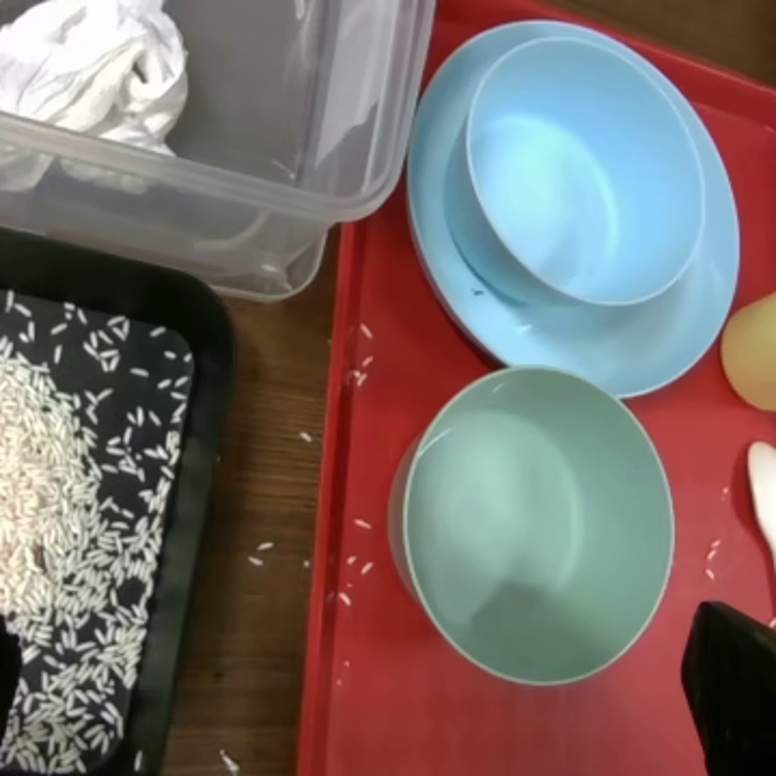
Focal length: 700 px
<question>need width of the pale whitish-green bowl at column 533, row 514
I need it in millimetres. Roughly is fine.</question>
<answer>115 mm</answer>
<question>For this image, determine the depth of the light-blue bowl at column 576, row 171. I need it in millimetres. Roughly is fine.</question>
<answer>348 mm</answer>
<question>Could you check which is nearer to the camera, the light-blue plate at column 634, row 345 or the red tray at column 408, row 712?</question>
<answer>The red tray</answer>
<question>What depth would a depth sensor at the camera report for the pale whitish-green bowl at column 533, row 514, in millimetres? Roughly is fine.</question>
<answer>313 mm</answer>
